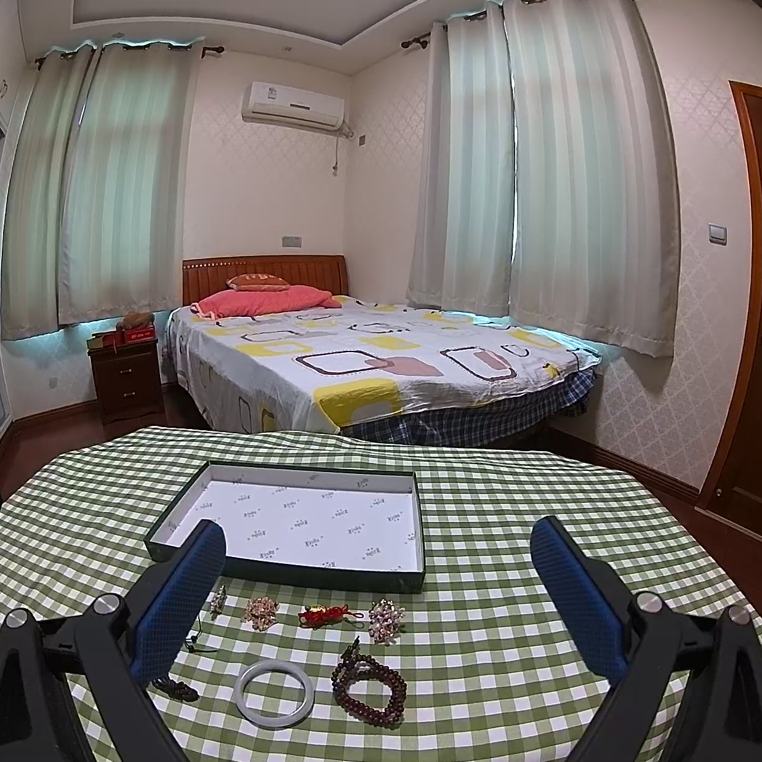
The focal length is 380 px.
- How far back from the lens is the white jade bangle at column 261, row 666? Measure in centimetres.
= 27.5
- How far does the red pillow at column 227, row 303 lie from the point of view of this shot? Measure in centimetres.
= 215.6
